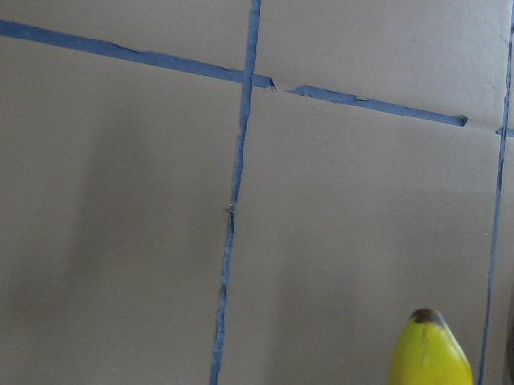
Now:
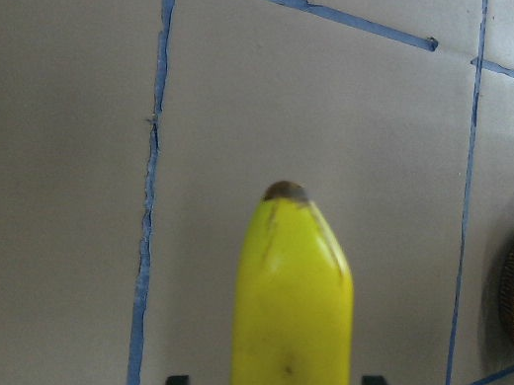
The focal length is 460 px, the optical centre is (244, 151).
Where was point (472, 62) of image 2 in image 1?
[498, 132]
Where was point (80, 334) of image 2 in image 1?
out of view
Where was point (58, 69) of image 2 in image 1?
[161, 175]
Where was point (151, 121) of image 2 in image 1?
[229, 211]
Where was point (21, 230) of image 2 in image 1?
[130, 308]
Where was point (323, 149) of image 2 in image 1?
[368, 222]
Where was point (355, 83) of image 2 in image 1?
[395, 162]
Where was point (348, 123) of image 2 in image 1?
[389, 198]
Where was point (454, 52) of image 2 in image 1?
[481, 125]
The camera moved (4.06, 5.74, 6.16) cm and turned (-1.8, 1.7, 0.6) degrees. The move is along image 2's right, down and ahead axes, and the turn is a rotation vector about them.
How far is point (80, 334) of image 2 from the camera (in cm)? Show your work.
Same point in image 1: out of view, so can't triangulate
Depth ≈ 29.4 cm
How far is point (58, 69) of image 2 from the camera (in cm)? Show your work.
Same point in image 1: (161, 175)
Lens distortion: small
With the camera's turn undone = (161, 175) rotated by (1.8, -1.7, -0.6) degrees = (147, 162)
Shift in y = 162 - 69 = 93 px
Pixels from centre = 162 - 151 = 11 px
Depth = (focal length × move down - pixels from centre × move ahead) / shift = (460 × 5.74 - 11 × 6.16) / 93 = (2640.4 - 67.76) / 93 = 2572.64 / 93 = 27.7 cm
